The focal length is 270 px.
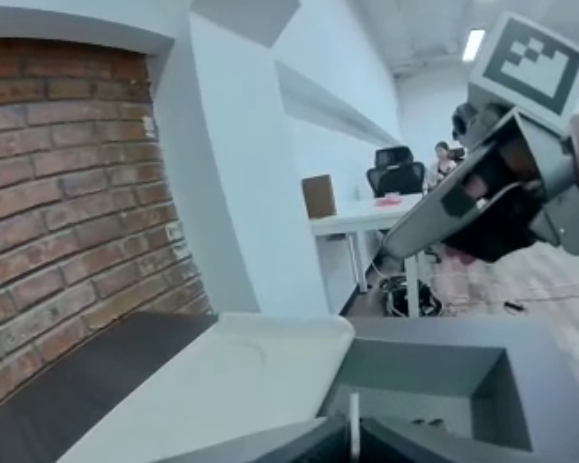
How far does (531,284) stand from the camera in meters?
1.331

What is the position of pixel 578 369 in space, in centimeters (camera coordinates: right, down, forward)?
(117.6, 53.1, 61.1)

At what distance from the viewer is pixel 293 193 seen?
1.010m

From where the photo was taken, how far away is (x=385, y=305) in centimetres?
180.6

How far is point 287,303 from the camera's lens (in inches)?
34.93

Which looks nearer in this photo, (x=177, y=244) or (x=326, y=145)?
(x=177, y=244)

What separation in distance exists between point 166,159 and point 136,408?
75.2cm

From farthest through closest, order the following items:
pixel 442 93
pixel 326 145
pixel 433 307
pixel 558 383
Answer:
pixel 442 93 → pixel 326 145 → pixel 433 307 → pixel 558 383

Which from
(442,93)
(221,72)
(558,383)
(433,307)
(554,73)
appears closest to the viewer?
(554,73)

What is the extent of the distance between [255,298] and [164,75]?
68.4 cm

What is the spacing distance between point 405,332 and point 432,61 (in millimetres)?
4867

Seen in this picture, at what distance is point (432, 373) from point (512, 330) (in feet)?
0.374

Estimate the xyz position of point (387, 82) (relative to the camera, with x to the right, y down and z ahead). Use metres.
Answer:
(1.245, -2.091, 3.385)

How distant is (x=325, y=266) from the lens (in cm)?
163.0

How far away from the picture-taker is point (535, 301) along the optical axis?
3.756 ft

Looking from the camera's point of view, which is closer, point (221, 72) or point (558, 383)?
point (558, 383)

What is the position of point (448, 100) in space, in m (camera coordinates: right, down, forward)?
(2.346, -2.157, 3.625)

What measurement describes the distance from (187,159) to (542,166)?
0.777m

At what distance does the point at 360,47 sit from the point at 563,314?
109.46 inches

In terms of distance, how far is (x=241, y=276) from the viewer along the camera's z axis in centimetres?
76.5

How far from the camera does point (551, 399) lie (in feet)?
0.366

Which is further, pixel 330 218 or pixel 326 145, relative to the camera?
pixel 326 145

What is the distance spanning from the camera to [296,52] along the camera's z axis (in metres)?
1.219
